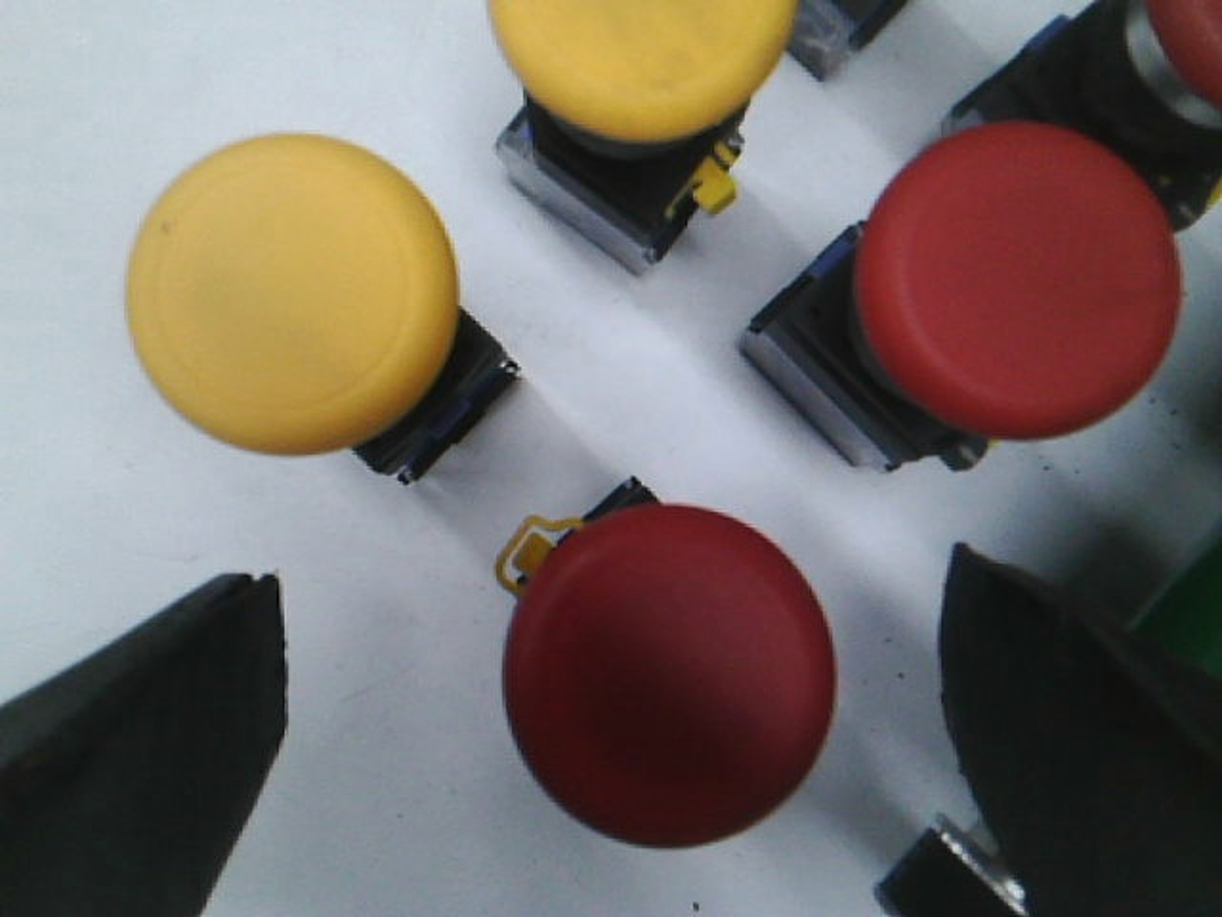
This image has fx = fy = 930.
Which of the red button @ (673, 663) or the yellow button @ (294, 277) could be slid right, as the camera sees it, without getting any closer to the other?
The red button
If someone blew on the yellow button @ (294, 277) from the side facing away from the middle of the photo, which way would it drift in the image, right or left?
Right
